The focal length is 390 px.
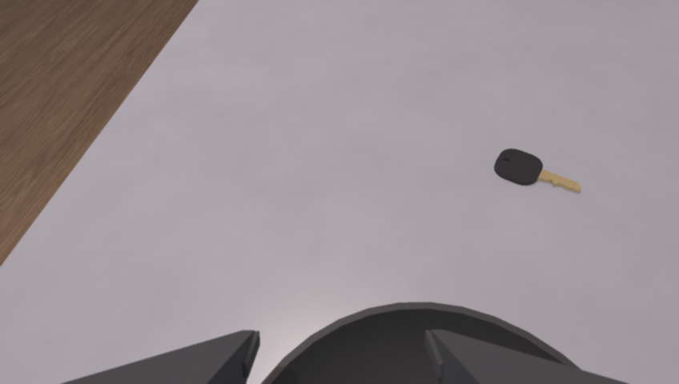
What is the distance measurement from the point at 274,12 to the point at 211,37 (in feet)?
0.24

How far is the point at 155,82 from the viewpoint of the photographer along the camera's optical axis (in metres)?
0.34

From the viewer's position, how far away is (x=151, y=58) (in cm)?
193.5

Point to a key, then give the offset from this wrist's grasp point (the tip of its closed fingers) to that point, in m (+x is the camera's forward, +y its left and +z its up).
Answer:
[528,170], offset (0.121, -0.118, 0.060)

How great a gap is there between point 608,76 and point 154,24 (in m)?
2.39

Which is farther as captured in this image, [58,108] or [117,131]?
[58,108]

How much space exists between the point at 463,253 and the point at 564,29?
0.891ft

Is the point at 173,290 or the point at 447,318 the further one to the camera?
the point at 173,290

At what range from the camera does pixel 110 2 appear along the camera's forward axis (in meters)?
2.38

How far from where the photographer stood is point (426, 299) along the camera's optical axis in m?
0.20

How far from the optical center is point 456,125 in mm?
282

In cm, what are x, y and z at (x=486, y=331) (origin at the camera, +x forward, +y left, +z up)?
(15.7, -5.9, -5.6)

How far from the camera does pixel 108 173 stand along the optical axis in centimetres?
26.9

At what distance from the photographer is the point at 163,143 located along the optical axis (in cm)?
28.6

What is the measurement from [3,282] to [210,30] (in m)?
0.28

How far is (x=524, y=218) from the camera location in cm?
22.6

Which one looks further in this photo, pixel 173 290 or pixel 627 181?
pixel 627 181

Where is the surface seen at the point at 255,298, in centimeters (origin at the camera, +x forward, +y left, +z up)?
(20.3, 4.4, -5.6)
